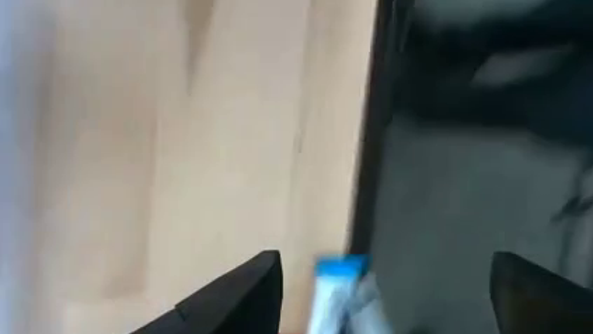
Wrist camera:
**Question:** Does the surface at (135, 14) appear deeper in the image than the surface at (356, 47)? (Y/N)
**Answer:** N

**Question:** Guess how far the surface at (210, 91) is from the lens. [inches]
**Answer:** 11.5

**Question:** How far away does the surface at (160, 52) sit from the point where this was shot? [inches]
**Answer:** 10.9

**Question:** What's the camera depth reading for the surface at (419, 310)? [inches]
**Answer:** 15.0

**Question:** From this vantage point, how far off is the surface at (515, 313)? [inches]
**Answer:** 3.4

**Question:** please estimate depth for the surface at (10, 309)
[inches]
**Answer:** 10.5

